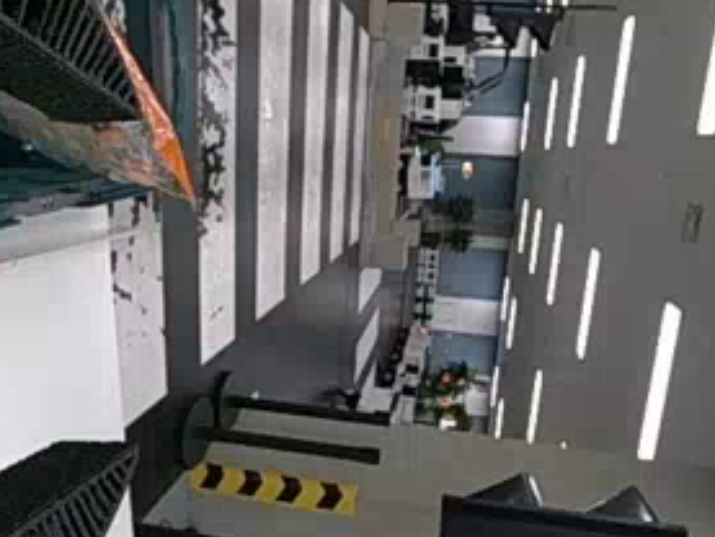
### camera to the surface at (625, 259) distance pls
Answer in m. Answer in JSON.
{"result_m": 5.16}

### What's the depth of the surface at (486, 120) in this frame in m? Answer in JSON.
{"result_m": 13.91}

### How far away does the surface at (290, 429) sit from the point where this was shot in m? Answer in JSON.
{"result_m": 3.23}

